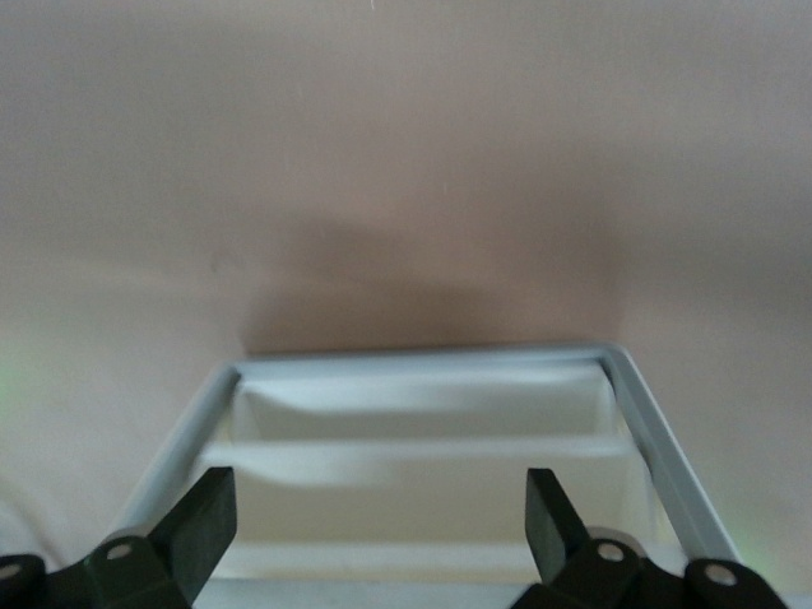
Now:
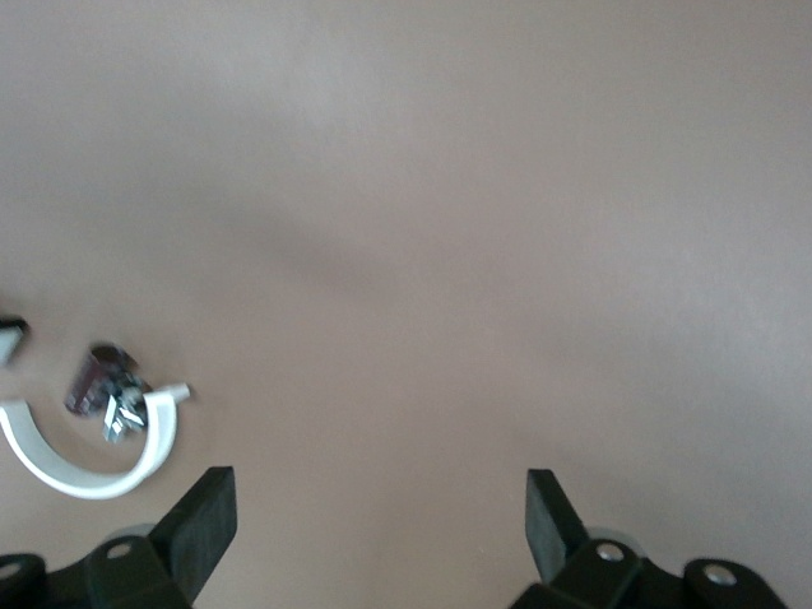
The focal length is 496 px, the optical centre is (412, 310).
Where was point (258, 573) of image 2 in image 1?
[49, 248]
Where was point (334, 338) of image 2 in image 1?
out of view
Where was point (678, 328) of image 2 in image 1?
out of view
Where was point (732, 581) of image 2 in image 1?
on the gripper
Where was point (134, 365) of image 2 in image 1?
out of view
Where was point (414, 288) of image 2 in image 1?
out of view
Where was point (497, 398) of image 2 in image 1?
out of view
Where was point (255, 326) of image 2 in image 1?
out of view
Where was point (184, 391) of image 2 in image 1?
out of view
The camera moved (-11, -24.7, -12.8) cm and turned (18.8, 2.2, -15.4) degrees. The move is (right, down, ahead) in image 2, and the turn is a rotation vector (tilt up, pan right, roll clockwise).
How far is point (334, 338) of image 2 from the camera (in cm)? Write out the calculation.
In image 1: out of view, so can't triangulate
Depth by eye ≈ 40.2 cm
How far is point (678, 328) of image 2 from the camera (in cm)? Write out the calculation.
In image 1: out of view, so can't triangulate
Depth by eye ≈ 36.1 cm
